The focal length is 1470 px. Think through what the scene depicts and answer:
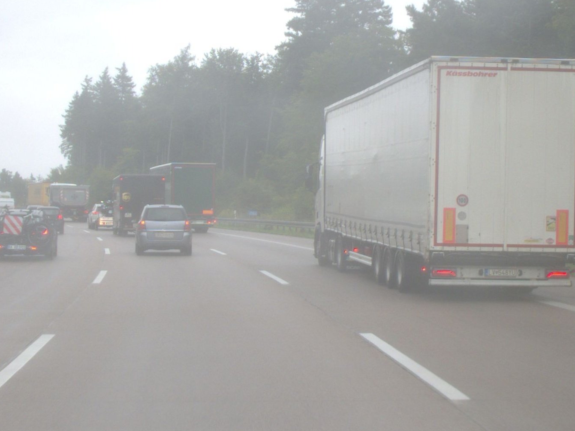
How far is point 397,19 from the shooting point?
22793mm

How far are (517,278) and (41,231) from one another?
60.6ft

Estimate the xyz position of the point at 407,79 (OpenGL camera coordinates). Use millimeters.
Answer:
(1875, 2110, -23010)

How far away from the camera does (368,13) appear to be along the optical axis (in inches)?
903

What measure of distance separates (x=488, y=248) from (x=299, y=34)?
4.41 metres

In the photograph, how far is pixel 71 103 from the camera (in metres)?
38.8

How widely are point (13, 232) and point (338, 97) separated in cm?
1750

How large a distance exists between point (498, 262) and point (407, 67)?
3.34 meters

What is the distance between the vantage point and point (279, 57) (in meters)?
23.0

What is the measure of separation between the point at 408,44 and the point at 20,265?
18.5m

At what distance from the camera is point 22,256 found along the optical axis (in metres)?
38.6

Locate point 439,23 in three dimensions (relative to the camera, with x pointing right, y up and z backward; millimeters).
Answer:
(2361, 2969, -22910)

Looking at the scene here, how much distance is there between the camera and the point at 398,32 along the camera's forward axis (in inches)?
902

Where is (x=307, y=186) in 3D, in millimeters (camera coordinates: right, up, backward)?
(317, 453, -23127)

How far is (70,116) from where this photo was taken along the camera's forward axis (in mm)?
38689

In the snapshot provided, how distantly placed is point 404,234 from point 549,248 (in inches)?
183

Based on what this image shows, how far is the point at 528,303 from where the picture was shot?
23.1 m

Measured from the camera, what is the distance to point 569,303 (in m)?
23.1
